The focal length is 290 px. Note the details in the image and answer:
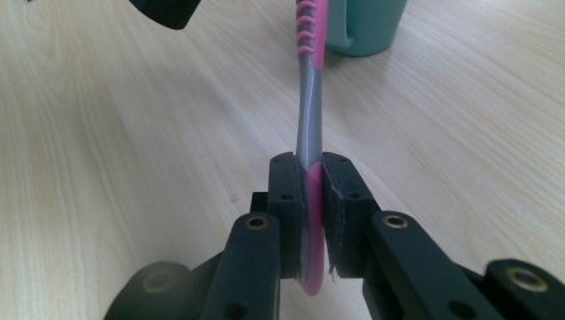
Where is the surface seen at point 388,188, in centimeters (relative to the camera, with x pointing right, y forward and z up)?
(6.3, 17.2, -1.7)

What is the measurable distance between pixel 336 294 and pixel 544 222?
118 millimetres

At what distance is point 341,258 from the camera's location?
0.233 ft

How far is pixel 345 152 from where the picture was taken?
189mm

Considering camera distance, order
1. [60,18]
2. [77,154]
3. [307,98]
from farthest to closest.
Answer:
[60,18] > [77,154] > [307,98]

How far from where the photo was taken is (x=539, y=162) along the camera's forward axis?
0.564ft

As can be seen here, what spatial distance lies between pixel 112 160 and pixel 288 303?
0.508 feet

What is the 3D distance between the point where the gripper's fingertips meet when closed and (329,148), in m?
0.084

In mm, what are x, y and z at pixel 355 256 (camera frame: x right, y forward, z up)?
(18, 71, -24)

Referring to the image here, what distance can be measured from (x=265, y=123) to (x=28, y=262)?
167 millimetres

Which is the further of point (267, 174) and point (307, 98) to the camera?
point (267, 174)

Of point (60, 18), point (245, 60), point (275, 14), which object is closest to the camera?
point (245, 60)

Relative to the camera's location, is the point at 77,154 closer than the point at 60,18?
Yes

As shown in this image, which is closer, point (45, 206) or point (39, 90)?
point (45, 206)

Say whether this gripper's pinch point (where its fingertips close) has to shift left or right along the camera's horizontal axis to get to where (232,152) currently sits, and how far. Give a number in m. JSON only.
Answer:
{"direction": "left", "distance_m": 0.042}

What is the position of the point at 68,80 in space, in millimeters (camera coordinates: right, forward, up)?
(-195, 262, 72)

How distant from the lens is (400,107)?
20.4 cm

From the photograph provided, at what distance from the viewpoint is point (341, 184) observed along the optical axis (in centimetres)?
7.4

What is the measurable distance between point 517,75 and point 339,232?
22.6 cm

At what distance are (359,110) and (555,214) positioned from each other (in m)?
0.124

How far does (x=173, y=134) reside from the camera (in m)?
0.212

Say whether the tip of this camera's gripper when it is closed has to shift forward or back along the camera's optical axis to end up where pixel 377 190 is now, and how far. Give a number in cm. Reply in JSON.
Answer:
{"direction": "forward", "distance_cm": 6.0}

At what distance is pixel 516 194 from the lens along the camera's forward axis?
0.163 m

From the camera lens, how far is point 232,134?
0.678 ft

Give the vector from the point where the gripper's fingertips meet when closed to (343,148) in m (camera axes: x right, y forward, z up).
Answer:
(0.031, 0.078, 0.014)

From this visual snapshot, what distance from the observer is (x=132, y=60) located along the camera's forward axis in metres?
0.268

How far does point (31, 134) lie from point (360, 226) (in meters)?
0.274
